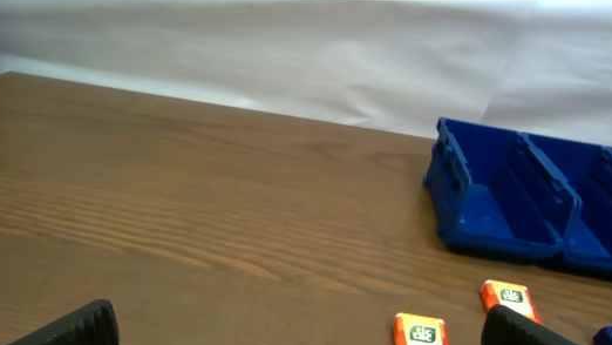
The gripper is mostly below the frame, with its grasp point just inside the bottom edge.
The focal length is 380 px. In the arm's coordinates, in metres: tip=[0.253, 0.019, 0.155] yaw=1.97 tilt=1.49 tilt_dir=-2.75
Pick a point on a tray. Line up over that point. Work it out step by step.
Tray: pixel (546, 205)
Spot straight below the gripper: below the image
Gap right in the image ≈ 0.245 m
Gap up in the image ≈ 0.254 m
Image right, in the arm's axes = (cos(yaw), sin(yaw)) = (cos(1.97), sin(1.97)) = (-0.389, 0.921)
Image up, in the arm's axes = (-sin(yaw), cos(yaw)) = (-0.921, -0.389)
Move = gap right * image right + gap up * image up = 0.245 * (-0.389, 0.921) + 0.254 * (-0.921, -0.389) = (-0.329, 0.127) m
New position = tip + move = (0.253, 0.019) + (-0.329, 0.127) = (-0.076, 0.146) m
Length of the move = sqrt((-0.329)^2 + 0.127^2) = 0.353 m
Lined up already (within 0.02 m)? 0.353 >= 0.02, so no
